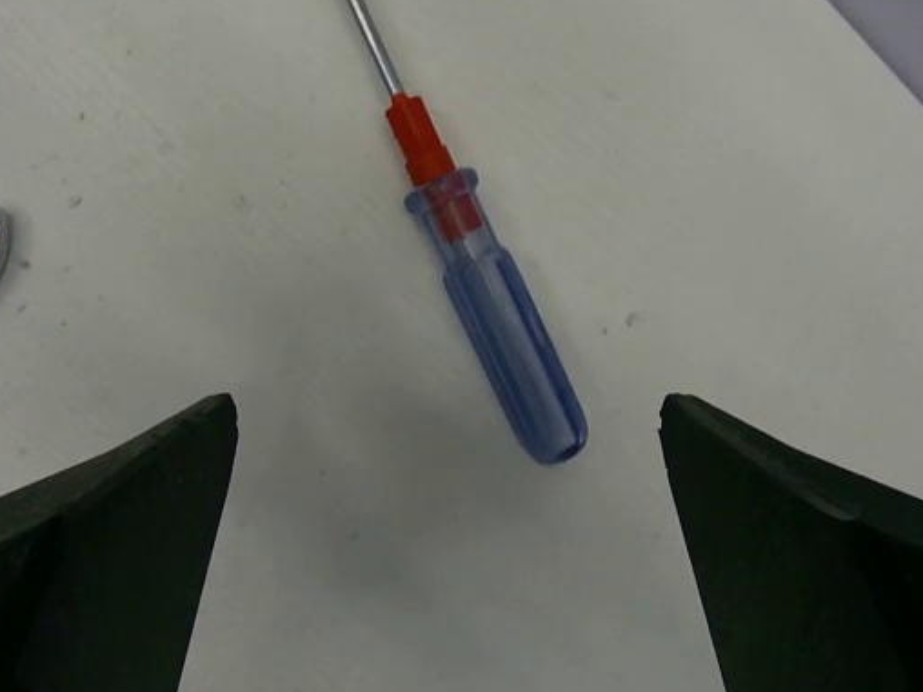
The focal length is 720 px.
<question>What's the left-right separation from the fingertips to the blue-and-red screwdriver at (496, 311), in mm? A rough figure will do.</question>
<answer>Right by 13 mm</answer>
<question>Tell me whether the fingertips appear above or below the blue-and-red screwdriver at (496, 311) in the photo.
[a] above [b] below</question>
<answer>b</answer>
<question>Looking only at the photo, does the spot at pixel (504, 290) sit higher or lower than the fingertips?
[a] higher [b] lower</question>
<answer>a</answer>
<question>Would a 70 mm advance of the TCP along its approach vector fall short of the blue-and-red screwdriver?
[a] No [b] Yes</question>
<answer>a</answer>
